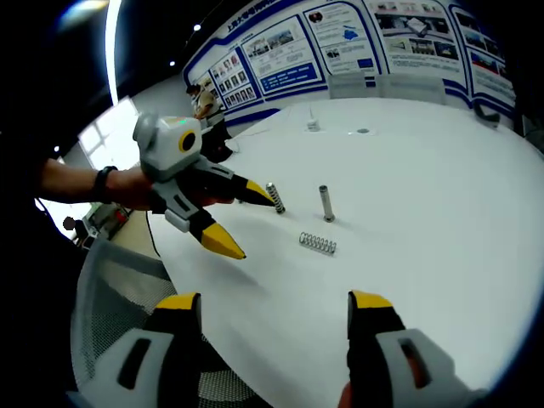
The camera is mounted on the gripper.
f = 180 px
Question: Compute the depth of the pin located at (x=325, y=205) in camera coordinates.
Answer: Approximately 238 mm.

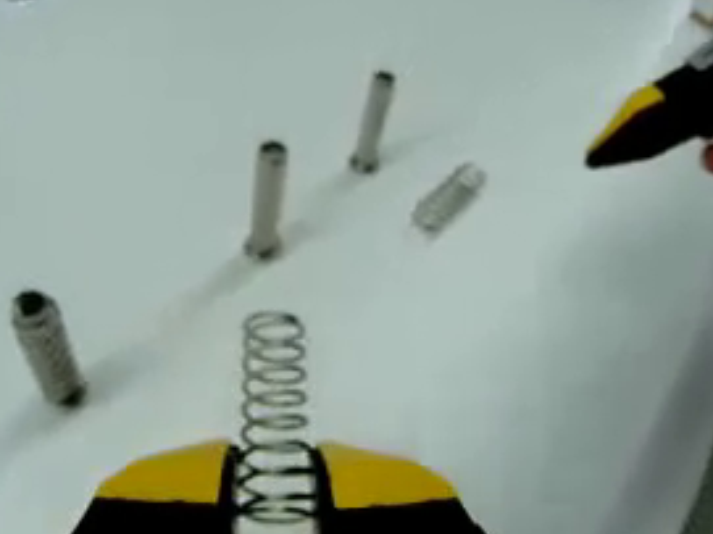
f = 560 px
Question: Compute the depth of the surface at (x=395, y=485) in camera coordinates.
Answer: Approximately 93 mm.

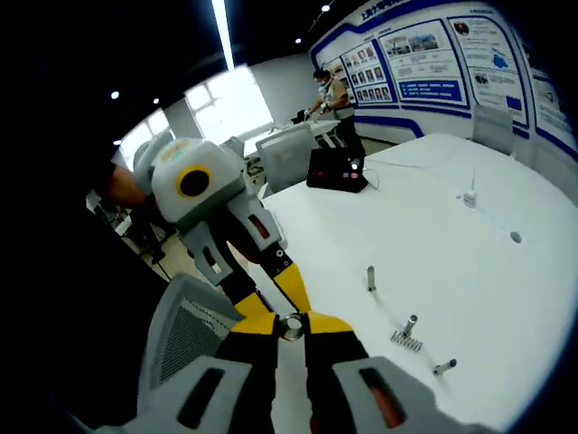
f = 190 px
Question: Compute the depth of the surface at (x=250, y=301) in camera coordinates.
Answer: Approximately 131 mm.

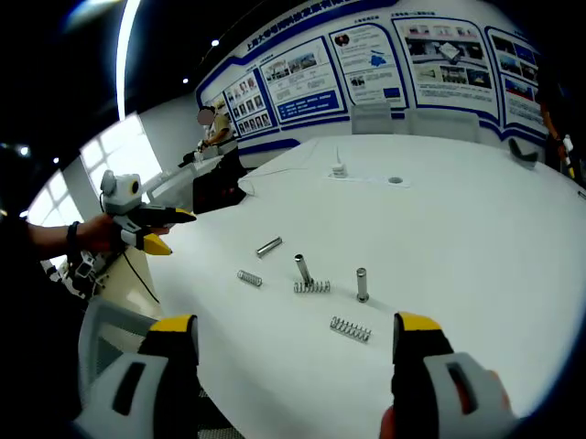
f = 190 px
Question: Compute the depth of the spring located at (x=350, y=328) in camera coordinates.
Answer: Approximately 202 mm.

